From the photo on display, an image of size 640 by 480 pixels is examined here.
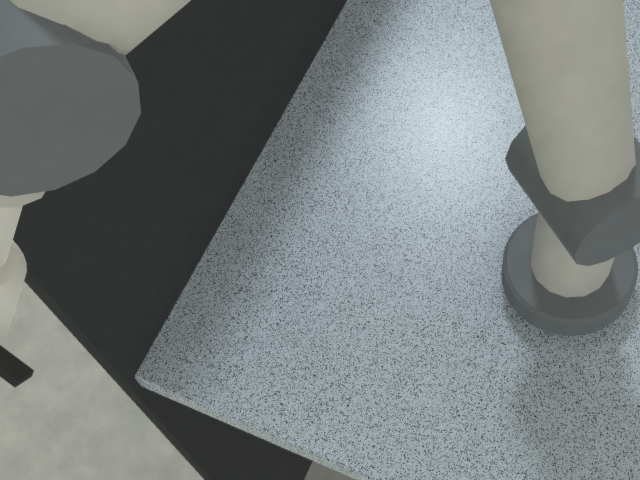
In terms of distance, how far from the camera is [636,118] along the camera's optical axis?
1.03 m

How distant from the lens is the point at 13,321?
200.1cm

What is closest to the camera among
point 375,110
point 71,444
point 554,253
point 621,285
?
point 554,253

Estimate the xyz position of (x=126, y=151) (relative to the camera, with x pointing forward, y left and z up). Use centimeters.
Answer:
(80.2, 16.4, 7.5)

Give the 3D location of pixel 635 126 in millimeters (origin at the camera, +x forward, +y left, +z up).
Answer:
(1026, -342, 123)

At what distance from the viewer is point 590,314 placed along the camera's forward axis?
89.3 cm

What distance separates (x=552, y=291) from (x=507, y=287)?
0.145 ft

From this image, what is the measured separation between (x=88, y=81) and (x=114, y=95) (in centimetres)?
1.7

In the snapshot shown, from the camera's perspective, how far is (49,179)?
0.47 meters

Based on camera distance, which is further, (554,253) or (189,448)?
(189,448)

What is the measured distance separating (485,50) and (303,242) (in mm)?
320

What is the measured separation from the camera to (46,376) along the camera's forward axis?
193.1cm

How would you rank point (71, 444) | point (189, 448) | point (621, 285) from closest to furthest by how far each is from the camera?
point (621, 285) → point (189, 448) → point (71, 444)

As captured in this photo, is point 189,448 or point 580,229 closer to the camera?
point 580,229

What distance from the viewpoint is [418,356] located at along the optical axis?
93.1 centimetres

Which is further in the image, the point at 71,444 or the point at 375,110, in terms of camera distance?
the point at 71,444

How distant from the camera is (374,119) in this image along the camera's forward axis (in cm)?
107.2

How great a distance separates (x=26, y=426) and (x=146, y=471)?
0.27 m

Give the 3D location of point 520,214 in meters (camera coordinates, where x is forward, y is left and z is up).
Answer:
(0.992, -0.210, 0.027)

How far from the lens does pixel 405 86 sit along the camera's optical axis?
1.09 m

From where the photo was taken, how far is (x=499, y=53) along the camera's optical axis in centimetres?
109.5

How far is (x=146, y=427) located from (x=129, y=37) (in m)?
1.52

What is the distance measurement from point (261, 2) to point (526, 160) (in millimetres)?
331
